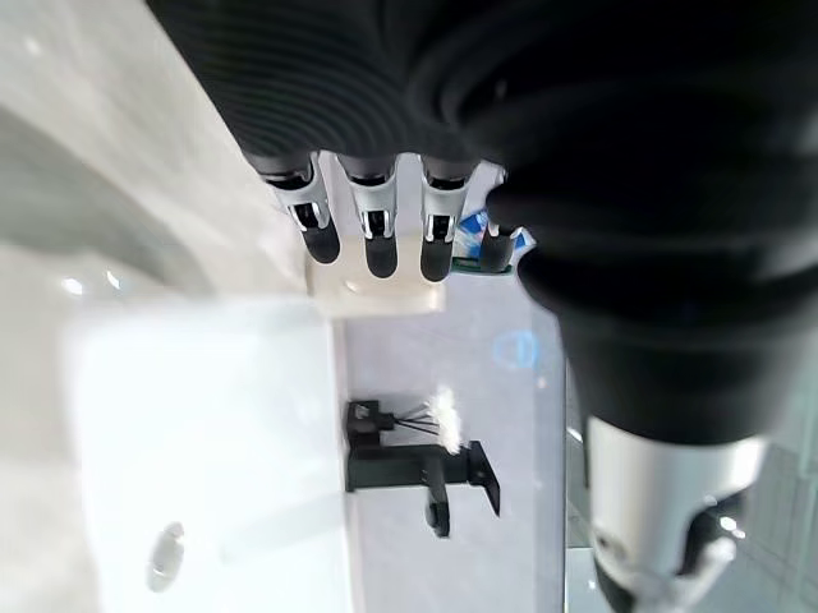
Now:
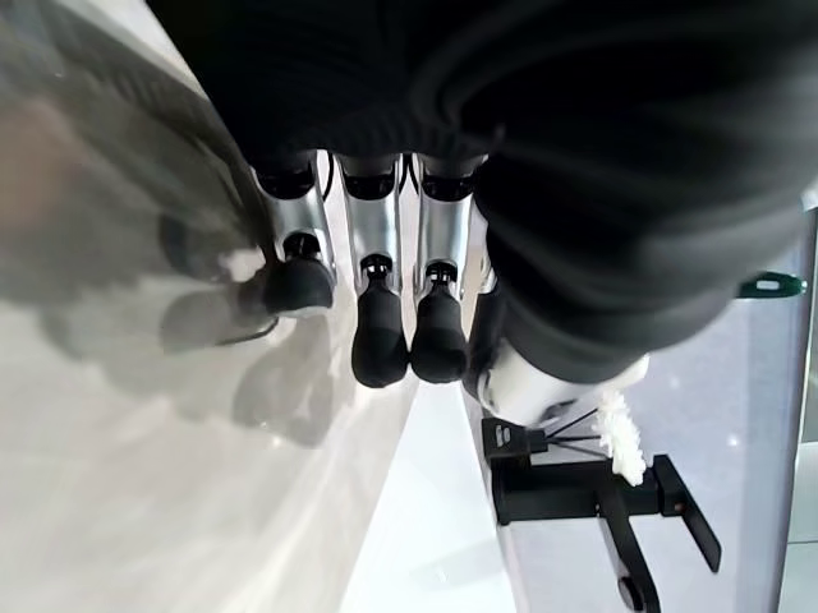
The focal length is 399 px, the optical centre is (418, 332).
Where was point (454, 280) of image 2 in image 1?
[316, 153]
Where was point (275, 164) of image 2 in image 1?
on the gripper
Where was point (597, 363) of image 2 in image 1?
on the gripper
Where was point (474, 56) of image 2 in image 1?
on the gripper
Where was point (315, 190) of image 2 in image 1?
on the gripper
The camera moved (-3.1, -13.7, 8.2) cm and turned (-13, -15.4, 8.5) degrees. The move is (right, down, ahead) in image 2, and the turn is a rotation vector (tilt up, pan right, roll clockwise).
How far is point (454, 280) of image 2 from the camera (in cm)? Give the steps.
Match in image 1: (316, 153)
Lens distortion: small
Corrected for the turn = (316, 153) rotated by (13, 15.4, -8.5) degrees = (385, 53)
Shift in y = 53 − 280 = -227 px
Pixels from centre = 53 − 332 = -279 px
Depth = (focal length × move down − pixels from centre × move ahead) ÷ shift = (399 × (-13.7) − (-279) × 8.2) ÷ (-227) = (-5466.3 − (-2287.8)) ÷ (-227) = -3178.5 ÷ (-227) = 14.0 cm
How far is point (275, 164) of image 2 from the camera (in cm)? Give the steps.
Match in image 1: it moves with the camera, so can't triangulate
Depth by eye ≈ 9.5 cm
